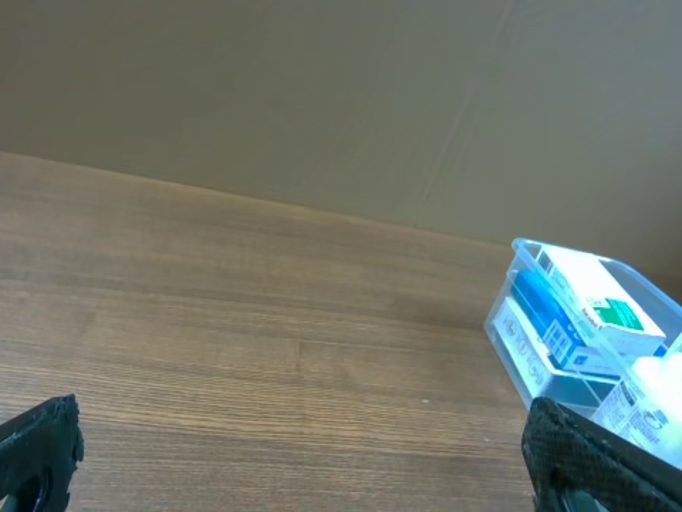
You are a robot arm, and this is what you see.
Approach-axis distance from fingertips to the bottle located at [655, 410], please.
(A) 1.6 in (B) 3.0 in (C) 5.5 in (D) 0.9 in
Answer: C
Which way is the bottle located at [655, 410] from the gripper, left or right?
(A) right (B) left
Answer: A
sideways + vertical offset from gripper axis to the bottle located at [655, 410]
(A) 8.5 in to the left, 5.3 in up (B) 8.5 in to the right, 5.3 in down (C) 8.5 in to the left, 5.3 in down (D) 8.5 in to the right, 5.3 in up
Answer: B
